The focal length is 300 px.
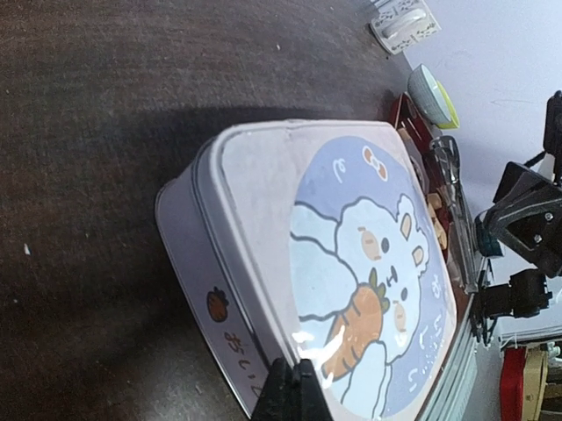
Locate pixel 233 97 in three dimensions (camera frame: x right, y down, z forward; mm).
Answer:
(-38, -83, 188)

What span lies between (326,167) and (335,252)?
0.040 meters

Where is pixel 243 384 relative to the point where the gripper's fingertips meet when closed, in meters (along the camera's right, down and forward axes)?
(-0.021, 0.021, 0.024)

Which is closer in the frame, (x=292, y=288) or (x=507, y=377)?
(x=292, y=288)

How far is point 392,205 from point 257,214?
3.87 inches

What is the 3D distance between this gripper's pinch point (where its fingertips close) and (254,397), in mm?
38

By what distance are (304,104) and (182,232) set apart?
0.576 ft

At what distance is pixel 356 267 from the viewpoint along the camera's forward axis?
128 millimetres

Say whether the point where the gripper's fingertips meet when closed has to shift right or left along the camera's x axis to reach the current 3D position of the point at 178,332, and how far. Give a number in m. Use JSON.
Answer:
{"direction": "left", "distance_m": 0.053}

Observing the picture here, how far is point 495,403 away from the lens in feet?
1.738

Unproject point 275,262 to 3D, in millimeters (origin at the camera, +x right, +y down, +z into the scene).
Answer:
(-5, 15, 100)

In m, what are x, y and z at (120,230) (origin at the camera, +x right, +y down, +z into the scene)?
(-0.076, 0.005, 0.119)

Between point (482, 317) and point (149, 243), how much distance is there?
57.2 centimetres

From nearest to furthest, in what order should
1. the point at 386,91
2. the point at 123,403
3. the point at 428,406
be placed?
the point at 123,403 → the point at 428,406 → the point at 386,91

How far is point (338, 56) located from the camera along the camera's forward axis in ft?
1.078

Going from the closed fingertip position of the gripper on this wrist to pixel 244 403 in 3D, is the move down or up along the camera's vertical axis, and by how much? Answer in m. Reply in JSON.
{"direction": "down", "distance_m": 0.036}

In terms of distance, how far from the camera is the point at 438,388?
0.977 feet

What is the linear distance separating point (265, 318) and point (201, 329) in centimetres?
5.1

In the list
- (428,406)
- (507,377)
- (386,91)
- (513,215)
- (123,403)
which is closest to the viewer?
(123,403)

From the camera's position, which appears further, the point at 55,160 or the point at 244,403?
the point at 244,403

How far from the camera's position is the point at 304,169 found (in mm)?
122

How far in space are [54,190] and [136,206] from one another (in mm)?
41

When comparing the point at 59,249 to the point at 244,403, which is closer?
the point at 59,249

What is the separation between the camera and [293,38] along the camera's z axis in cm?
26.8

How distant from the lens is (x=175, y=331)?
0.124 m

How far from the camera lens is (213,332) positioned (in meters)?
0.119

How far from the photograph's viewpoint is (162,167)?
0.462ft
